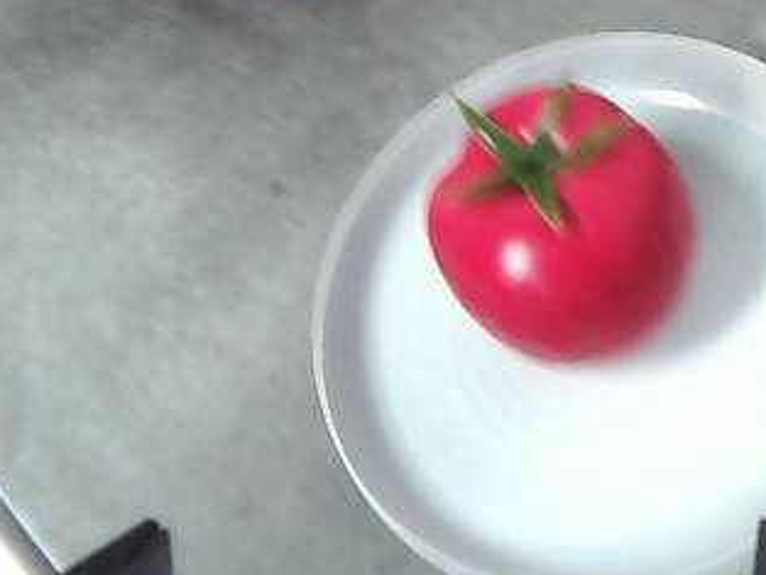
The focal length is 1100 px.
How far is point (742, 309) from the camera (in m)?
0.339
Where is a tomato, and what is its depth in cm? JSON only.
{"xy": [559, 218], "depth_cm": 30.2}
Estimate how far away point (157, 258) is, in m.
0.430
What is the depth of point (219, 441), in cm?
38.9
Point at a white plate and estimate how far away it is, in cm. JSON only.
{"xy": [608, 485], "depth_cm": 33.3}
